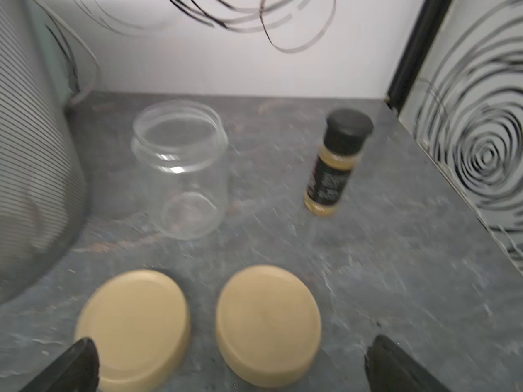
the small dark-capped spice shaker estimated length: 10.9 cm
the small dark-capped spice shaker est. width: 3.5 cm
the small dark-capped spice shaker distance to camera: 24.6 cm
